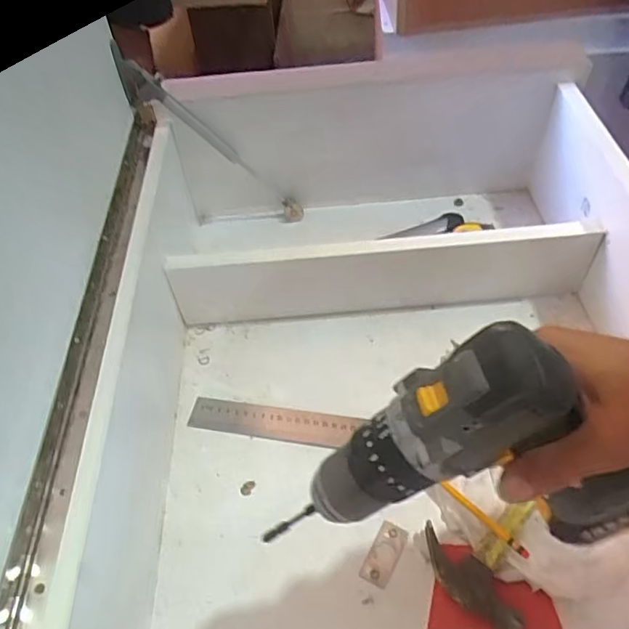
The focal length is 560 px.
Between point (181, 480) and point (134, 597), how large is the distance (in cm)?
11.3

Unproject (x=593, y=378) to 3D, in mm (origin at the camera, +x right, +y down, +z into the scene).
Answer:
(145, 33, 292)

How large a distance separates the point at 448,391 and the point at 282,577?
0.32 metres

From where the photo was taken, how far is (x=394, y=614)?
1.586 ft

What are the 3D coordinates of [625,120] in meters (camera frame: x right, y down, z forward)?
(0.757, -0.472, 1.367)

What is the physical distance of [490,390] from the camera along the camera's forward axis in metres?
0.26

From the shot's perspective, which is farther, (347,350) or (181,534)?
(347,350)

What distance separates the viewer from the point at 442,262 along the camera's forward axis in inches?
25.28

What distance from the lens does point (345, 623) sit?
480 mm

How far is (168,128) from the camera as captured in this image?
0.69m

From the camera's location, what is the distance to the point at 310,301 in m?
0.68

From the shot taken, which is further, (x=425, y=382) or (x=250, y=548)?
(x=250, y=548)

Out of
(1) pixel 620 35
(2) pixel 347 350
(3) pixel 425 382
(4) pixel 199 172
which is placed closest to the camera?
(3) pixel 425 382

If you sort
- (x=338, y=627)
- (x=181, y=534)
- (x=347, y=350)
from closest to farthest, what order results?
1. (x=338, y=627)
2. (x=181, y=534)
3. (x=347, y=350)

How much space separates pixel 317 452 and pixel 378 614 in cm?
15.8

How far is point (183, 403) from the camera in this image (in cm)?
62.5

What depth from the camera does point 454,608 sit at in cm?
47.6

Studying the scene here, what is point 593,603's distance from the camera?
0.47 m

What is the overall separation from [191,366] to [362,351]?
201 millimetres

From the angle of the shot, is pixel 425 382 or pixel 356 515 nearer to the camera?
pixel 425 382

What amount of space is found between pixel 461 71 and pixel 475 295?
0.31m

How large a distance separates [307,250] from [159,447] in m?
0.26

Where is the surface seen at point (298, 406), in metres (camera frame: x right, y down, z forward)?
(-0.018, 0.101, 0.616)
